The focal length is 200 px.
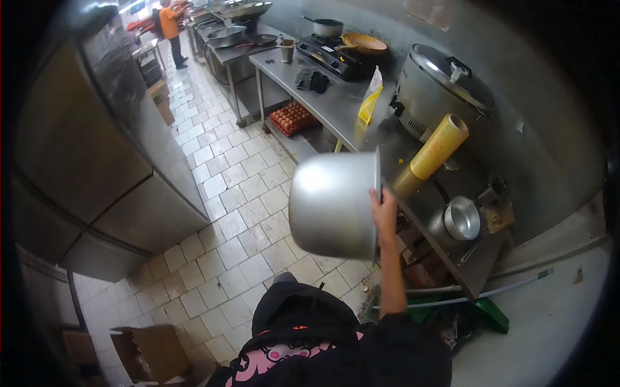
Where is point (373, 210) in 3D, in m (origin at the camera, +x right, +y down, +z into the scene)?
(0.122, 0.044, 0.401)

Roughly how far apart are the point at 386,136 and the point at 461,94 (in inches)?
19.19

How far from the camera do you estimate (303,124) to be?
167.1 cm

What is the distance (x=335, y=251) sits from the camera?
48.7cm

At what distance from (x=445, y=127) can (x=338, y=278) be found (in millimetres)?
1203

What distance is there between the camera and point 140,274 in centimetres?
116.1

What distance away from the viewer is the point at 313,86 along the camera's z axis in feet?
3.235

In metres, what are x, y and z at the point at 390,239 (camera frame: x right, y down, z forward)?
(0.150, 0.101, 0.367)

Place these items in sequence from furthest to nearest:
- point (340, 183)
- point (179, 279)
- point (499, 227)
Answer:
point (179, 279) → point (499, 227) → point (340, 183)

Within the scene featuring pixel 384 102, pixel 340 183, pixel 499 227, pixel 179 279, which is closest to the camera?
pixel 340 183

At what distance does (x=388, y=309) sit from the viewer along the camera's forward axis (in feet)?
1.126

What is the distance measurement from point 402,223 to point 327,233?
0.808m

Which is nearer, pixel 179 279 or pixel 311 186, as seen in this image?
pixel 311 186

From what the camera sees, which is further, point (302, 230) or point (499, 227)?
point (499, 227)

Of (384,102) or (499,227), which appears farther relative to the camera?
(384,102)

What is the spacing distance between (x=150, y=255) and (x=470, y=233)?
2204 millimetres

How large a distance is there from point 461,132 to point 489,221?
53.0 cm

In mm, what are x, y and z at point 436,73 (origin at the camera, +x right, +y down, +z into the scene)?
(460, -439, 554)

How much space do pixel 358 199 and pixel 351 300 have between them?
114.4 cm

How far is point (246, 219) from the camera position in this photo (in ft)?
4.945

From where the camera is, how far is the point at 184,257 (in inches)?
51.16

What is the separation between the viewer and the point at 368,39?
1060 millimetres

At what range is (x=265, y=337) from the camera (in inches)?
8.84
